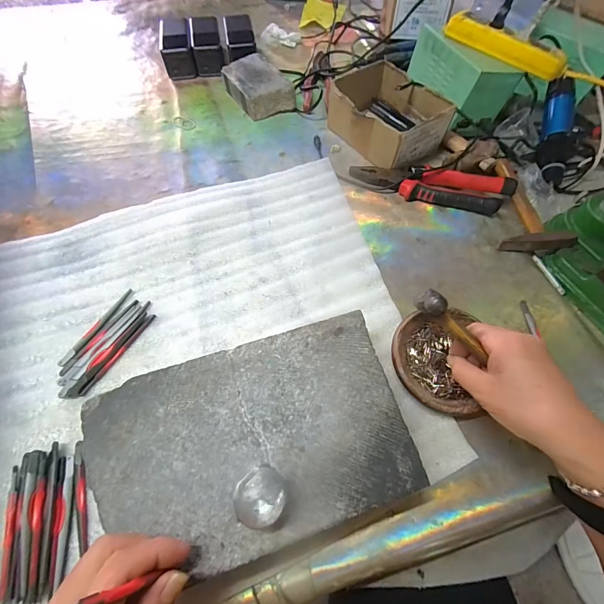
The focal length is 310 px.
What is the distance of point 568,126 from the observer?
1.599ft

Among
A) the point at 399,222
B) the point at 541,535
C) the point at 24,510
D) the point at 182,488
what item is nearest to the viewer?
the point at 182,488

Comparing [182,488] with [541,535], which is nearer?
[182,488]

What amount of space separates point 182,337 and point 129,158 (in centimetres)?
33.6

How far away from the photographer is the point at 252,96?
522mm

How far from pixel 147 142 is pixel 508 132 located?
1.906 feet

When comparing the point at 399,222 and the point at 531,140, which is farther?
the point at 531,140

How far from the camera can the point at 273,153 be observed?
0.509 metres

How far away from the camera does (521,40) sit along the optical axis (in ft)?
1.517

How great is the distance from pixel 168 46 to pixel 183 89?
0.299 feet

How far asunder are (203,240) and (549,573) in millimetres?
948

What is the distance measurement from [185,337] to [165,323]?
30mm

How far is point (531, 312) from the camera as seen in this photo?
0.371 meters

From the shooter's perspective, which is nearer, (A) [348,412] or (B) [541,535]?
(A) [348,412]

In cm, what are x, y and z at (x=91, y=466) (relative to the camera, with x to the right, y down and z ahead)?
(-15.8, 12.3, 23.6)

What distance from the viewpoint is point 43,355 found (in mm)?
334

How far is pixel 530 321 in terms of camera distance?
36.2 cm

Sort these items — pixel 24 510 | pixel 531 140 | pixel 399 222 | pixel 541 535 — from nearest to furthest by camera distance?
pixel 24 510 → pixel 541 535 → pixel 399 222 → pixel 531 140

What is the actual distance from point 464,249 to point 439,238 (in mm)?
35

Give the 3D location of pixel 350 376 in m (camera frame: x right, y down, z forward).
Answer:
(0.042, 0.064, 0.271)

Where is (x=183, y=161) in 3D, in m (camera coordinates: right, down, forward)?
(-0.185, -0.219, 0.493)

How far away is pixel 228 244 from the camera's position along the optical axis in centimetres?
40.5

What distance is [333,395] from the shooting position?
10.37 inches
